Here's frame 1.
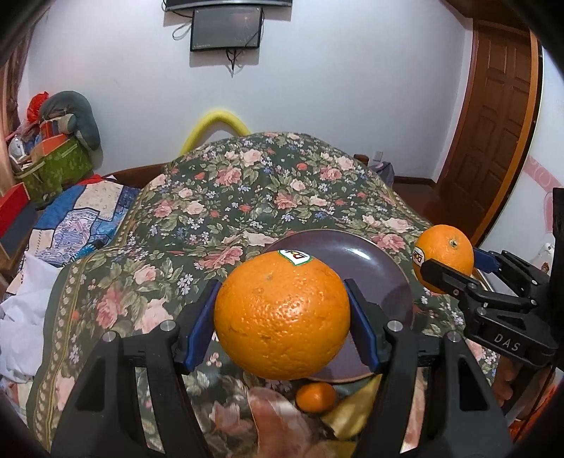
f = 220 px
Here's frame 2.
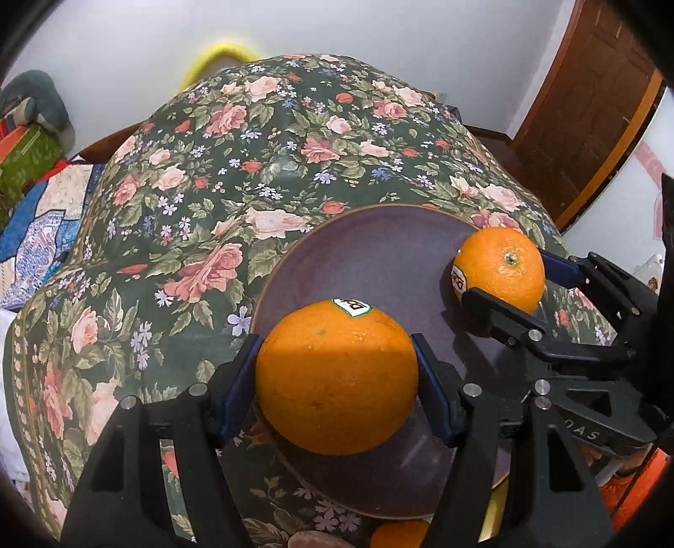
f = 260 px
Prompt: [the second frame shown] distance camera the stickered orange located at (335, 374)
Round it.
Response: 8 cm.

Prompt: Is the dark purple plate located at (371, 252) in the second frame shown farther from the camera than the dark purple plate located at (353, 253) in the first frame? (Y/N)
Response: N.

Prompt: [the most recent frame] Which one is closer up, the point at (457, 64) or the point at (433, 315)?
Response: The point at (433, 315).

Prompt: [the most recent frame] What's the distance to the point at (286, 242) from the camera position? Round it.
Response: 18 cm.

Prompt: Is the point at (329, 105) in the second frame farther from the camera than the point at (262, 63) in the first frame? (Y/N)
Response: N.

